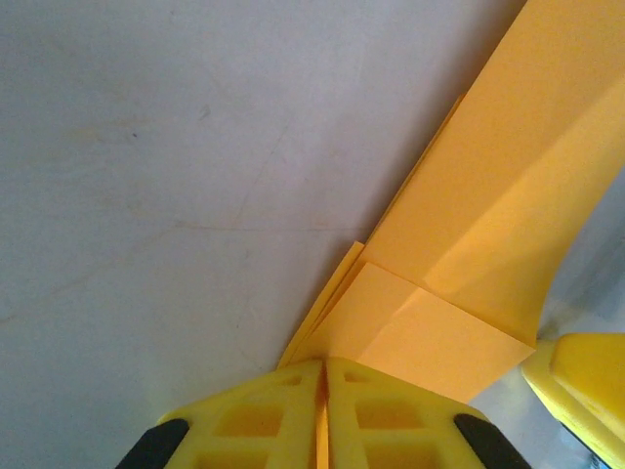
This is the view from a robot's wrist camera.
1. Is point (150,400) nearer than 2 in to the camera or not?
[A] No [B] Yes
A
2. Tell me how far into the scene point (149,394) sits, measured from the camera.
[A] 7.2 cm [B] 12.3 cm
A
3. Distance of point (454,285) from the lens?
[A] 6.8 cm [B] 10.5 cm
B
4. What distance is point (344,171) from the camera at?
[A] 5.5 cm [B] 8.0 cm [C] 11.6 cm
B
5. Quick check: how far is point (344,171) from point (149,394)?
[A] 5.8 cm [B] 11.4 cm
A
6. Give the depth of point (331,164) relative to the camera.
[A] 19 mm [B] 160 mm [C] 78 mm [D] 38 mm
C
